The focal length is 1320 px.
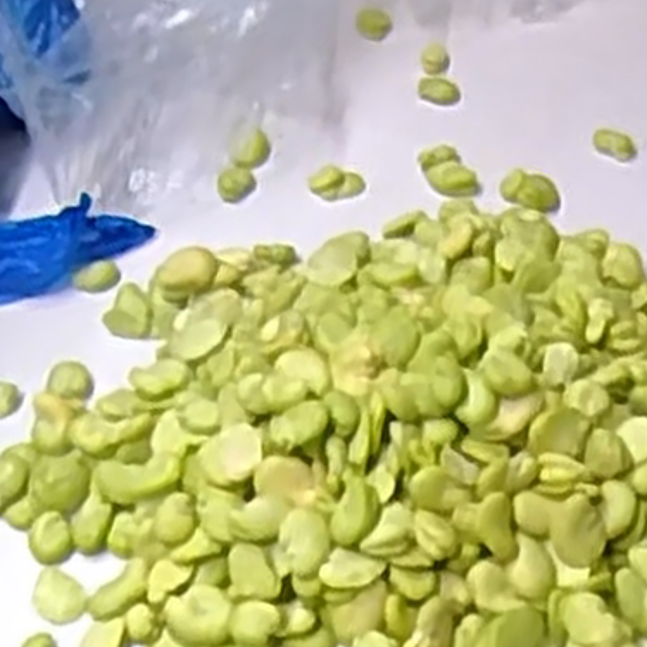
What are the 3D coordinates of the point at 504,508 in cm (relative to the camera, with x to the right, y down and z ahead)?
(7.0, 7.2, 51.1)

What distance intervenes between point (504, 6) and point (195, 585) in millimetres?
438

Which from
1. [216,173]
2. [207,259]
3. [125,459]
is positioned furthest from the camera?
[216,173]

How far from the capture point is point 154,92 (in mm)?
710

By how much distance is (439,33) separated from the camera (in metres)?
0.789

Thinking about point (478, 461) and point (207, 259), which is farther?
point (207, 259)

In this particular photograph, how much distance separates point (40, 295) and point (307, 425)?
196 mm

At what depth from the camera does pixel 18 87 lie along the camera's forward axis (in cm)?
63.1

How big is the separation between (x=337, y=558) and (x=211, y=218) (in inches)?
9.83

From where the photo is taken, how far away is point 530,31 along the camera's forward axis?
2.597ft

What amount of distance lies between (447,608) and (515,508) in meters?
0.047

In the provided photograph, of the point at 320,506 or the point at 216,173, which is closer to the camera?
the point at 320,506

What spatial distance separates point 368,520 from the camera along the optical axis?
0.505 m

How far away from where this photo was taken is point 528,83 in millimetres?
760

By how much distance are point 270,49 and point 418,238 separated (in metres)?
0.166

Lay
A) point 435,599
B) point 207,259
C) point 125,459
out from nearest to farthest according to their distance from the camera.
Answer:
point 435,599, point 125,459, point 207,259

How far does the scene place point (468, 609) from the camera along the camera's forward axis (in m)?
0.510

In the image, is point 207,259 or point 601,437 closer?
point 601,437

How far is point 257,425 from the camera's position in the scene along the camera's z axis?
0.539 m

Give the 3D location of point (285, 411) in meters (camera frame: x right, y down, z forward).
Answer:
(-0.015, 0.035, 0.530)

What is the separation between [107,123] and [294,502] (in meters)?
0.268

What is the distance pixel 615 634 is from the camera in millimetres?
486

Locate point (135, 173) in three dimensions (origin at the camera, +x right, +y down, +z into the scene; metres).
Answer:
(-0.096, -0.077, 0.689)
